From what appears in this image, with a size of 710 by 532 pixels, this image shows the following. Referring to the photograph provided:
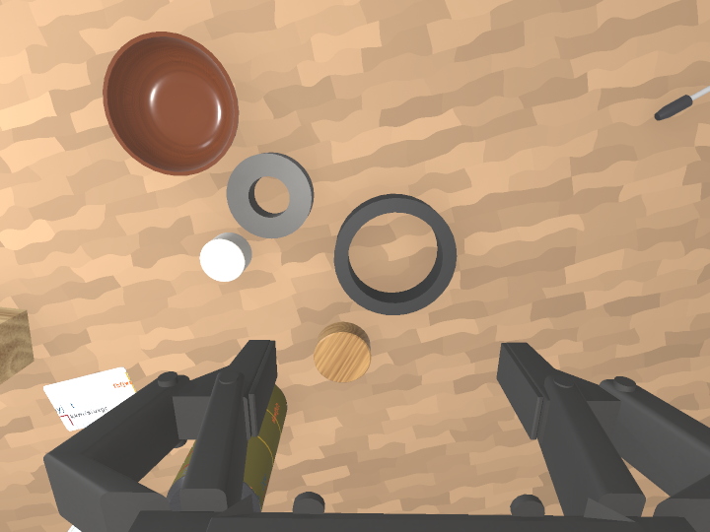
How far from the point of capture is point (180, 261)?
353 mm

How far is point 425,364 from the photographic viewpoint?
0.38 m

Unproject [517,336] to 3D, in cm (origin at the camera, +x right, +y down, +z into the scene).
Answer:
(14.8, 6.5, 37.3)

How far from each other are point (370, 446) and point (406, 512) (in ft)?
0.32

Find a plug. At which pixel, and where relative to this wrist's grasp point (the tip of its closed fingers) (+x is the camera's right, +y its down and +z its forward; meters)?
(678, 104), offset (0.231, -0.149, 0.176)

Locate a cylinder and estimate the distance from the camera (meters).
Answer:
(226, 256), 0.326 meters

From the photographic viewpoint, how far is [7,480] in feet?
1.41

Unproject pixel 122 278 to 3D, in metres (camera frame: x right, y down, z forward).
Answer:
(-0.204, 0.011, 0.358)

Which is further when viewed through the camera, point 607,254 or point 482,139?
point 607,254

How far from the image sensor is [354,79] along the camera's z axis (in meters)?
0.31

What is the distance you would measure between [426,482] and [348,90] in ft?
1.27

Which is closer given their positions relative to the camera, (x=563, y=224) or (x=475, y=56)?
(x=475, y=56)

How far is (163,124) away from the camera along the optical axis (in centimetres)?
31.4

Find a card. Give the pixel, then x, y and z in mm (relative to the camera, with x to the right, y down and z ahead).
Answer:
[89,396], at (-258, 127, 395)

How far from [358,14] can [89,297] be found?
32.6 cm

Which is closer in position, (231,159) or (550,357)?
(231,159)

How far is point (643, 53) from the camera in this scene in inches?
11.83

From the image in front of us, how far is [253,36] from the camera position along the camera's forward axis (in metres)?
0.30

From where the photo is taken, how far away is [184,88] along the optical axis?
306mm

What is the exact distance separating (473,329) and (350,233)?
148 mm

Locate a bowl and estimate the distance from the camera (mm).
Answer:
[171, 103], 310 mm
